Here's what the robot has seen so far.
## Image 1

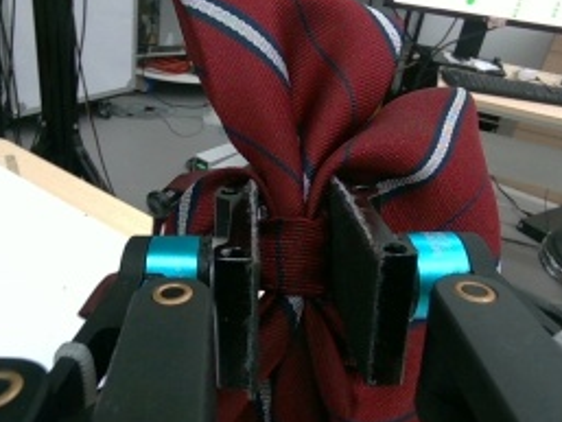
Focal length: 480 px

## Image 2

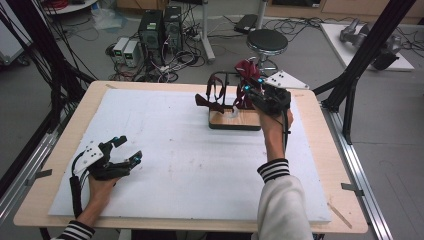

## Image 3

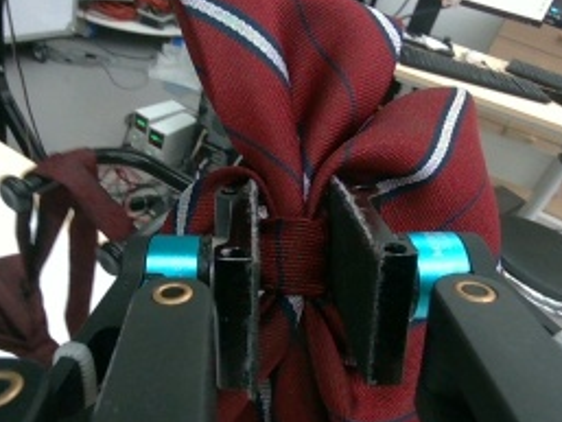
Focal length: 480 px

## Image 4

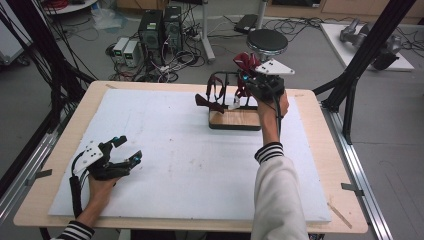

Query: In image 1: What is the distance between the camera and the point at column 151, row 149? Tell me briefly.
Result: Roughly 2145 millimeters from the viewpoint.
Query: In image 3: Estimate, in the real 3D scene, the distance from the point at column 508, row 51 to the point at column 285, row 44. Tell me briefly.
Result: Estimated: 2324 millimeters.
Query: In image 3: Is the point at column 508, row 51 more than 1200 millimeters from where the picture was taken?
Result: yes
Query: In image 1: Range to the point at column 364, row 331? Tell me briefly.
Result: It's roughly 83 millimeters from the lens.
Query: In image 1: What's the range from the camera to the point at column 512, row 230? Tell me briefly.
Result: 2026 millimeters or so.
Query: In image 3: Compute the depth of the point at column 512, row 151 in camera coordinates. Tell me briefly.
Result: It's roughly 1689 millimeters from the lens.
